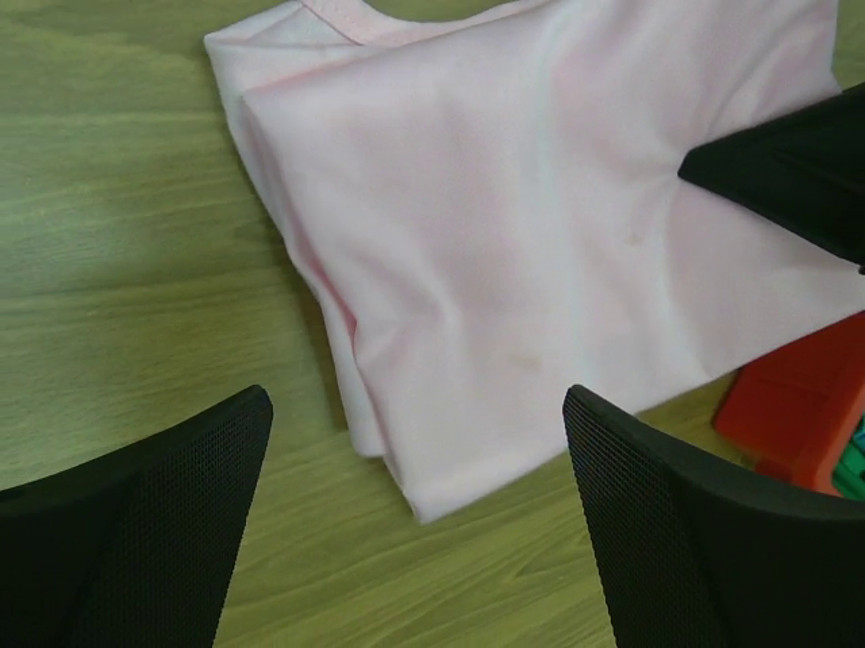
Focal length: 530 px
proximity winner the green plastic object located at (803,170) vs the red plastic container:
The green plastic object
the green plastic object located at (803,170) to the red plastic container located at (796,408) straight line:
16cm
